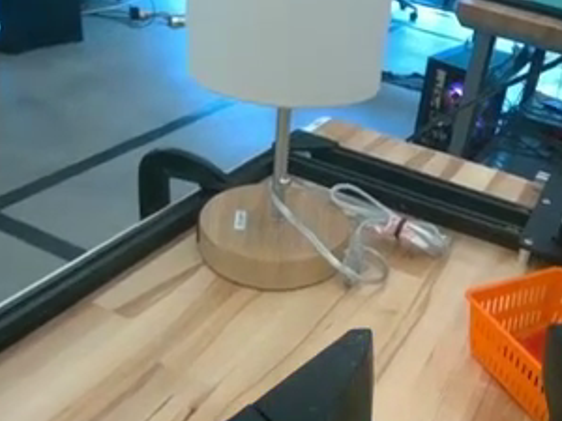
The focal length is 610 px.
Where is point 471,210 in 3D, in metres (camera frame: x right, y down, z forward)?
(0.215, -0.001, 0.666)

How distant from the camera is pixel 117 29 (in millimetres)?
4183

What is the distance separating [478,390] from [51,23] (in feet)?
12.19

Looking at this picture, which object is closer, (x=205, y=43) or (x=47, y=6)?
(x=205, y=43)

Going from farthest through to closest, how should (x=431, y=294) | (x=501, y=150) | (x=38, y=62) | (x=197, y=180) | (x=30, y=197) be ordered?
(x=38, y=62), (x=501, y=150), (x=30, y=197), (x=197, y=180), (x=431, y=294)

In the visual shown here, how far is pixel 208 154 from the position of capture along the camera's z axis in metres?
2.76

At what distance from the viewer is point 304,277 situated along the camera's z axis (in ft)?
1.81

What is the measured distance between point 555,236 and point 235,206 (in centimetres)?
33.1

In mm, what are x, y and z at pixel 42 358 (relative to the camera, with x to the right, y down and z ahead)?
(-167, 107, 472)

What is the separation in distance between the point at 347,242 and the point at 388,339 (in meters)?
0.12

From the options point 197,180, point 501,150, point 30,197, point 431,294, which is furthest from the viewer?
point 501,150

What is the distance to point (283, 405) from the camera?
0.07m

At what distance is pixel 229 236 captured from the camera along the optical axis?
0.57m

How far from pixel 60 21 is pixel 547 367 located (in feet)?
13.11

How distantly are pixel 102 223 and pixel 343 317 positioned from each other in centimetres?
183.7

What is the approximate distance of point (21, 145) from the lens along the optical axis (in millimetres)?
2715

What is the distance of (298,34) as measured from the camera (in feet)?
1.47

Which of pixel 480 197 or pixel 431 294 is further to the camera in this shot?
pixel 480 197

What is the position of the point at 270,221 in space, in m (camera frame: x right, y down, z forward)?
(-0.007, 0.011, 0.584)

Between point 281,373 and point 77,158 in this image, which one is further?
point 77,158

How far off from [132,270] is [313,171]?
0.822ft

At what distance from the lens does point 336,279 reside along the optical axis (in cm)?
56.9

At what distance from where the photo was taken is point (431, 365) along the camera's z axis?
0.47 meters
